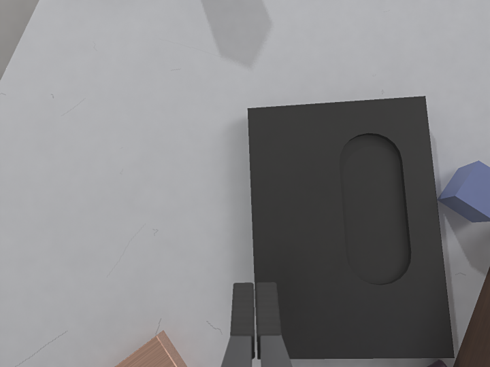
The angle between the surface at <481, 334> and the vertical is 0°.
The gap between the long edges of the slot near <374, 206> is 3.6 centimetres.
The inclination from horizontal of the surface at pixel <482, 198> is 0°.
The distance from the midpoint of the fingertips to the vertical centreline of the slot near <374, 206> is 7.7 centimetres.
